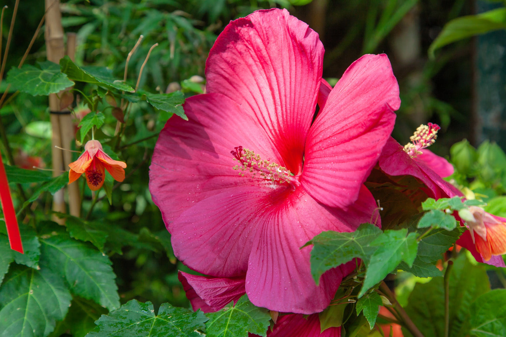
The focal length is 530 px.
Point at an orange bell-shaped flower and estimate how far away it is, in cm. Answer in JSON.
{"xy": [95, 166], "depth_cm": 39.7}
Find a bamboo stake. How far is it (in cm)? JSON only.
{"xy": [70, 138], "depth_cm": 49.5}
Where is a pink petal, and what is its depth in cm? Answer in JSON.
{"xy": [270, 75], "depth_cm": 40.9}
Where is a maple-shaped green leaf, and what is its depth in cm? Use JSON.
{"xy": [80, 268], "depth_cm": 42.3}
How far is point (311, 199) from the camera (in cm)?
36.8
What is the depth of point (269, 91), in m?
0.412
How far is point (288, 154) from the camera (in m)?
0.414
